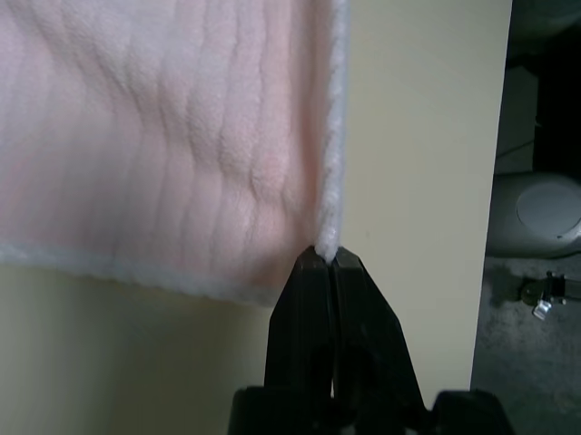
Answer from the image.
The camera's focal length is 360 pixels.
> Figure out whether the point at (562, 219) or the point at (186, 151) is nearer the camera. Answer in JSON.
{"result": "point at (186, 151)"}
> What distance separates the point at (562, 219) from the point at (186, 151), in meters? Answer in JSON.
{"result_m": 0.367}
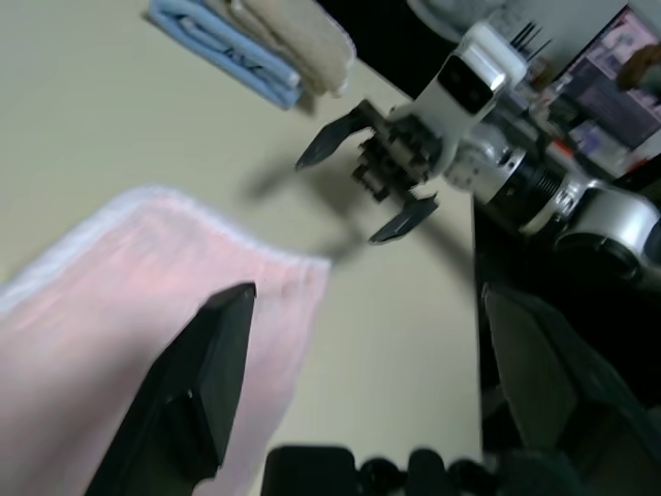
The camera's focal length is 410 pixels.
> Figure out whether the point at (449, 99) or the point at (290, 32) is nearer the camera. Answer in JSON.
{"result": "point at (449, 99)"}
> What distance separates the point at (290, 32) from the point at (415, 258), in meters? Answer in JSON.
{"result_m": 0.260}
